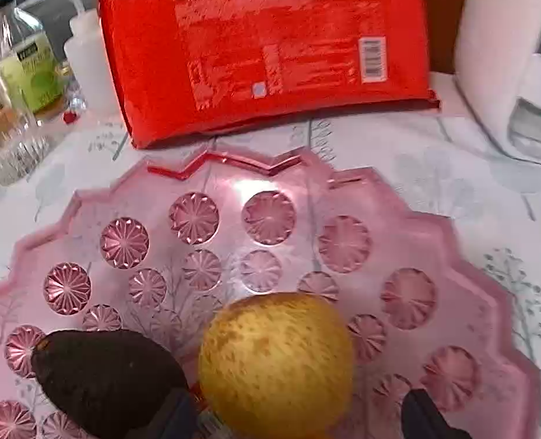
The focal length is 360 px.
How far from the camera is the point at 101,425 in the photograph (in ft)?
0.400

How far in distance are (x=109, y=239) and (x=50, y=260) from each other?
0.038 metres

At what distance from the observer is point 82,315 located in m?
0.177

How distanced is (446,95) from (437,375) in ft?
1.094

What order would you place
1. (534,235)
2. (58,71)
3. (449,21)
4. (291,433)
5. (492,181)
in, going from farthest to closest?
(58,71), (449,21), (492,181), (534,235), (291,433)

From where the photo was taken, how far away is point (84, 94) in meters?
0.360

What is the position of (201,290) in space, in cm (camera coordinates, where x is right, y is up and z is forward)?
(-4.0, -3.9, 19.8)

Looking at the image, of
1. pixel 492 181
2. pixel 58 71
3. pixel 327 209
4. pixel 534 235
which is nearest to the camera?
pixel 327 209

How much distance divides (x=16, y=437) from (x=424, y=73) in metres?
0.410

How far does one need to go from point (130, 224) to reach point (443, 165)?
0.245 metres

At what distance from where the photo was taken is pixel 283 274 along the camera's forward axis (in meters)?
0.192

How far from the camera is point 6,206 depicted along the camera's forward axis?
304mm

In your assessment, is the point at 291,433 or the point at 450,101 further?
the point at 450,101

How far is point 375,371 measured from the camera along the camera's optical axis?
0.506ft

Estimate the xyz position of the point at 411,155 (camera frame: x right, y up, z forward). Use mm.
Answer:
(118, 59, 286)

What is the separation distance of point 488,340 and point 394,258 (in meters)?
0.060

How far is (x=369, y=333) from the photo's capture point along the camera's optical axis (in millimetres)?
163

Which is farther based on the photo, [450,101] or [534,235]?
[450,101]

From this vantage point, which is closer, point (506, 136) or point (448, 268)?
point (448, 268)

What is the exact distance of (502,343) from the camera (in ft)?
0.381

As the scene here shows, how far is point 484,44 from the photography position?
0.262m

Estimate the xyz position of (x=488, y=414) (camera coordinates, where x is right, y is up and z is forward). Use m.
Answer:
(0.087, -0.073, 0.106)

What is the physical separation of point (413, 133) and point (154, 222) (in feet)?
0.781
